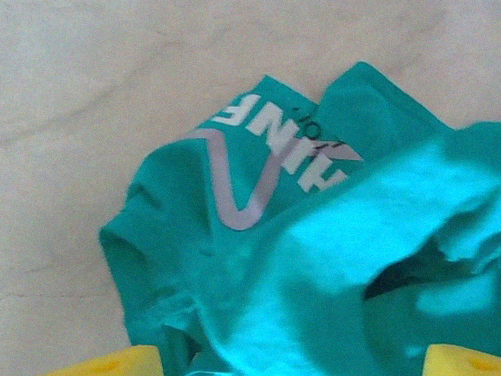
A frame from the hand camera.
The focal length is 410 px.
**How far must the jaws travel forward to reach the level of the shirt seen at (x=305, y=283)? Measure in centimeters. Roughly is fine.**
5 cm.

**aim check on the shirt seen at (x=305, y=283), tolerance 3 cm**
Yes.

